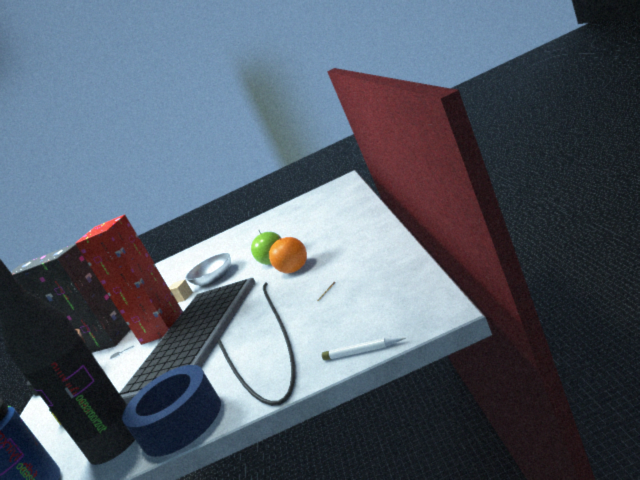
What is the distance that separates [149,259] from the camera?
3.368 feet

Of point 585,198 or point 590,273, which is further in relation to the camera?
point 585,198

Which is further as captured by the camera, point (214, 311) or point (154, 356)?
point (214, 311)

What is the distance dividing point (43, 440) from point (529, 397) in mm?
716

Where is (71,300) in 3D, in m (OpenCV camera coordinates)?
(-0.457, 0.111, 1.051)

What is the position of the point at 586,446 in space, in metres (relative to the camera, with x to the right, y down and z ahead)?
(0.580, 0.449, 1.243)

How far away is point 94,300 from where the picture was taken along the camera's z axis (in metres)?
1.062

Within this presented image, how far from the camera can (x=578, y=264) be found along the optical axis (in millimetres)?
1869

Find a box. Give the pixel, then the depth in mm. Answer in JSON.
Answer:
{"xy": [130, 278], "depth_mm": 973}

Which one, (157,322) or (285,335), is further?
(157,322)

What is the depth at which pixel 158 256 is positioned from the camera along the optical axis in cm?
432.6

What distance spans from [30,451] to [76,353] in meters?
0.133

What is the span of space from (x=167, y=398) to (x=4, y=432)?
0.191m

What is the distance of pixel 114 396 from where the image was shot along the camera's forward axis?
28.91 inches

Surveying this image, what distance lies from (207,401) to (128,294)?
14.16 inches

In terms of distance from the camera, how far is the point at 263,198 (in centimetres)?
454.5

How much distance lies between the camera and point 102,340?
42.45 inches

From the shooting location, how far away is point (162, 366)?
86.8 cm
